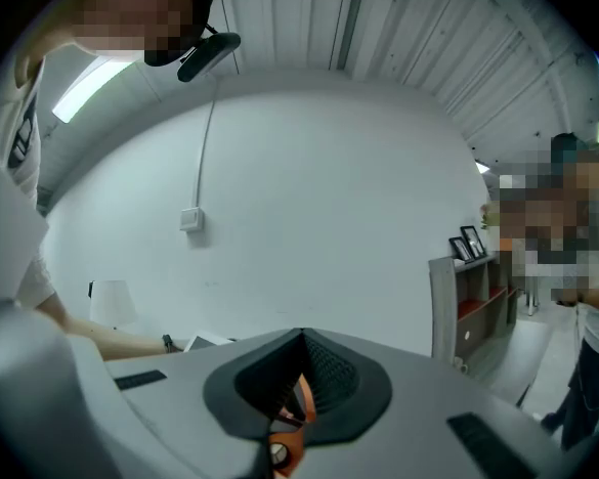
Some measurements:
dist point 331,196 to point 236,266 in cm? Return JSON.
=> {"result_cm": 47.8}
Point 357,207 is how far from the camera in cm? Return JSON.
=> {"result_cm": 62.9}
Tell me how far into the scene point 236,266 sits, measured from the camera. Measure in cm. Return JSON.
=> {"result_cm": 56.1}
